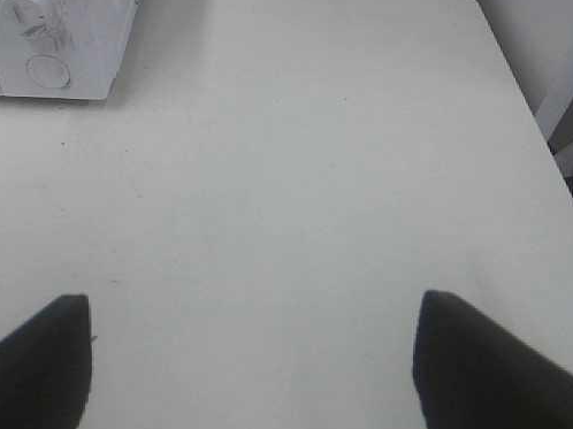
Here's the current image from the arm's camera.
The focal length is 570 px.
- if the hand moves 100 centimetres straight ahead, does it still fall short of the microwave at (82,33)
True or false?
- False.
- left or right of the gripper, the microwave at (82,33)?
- Left.
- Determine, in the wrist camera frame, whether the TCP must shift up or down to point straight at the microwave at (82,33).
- Up.
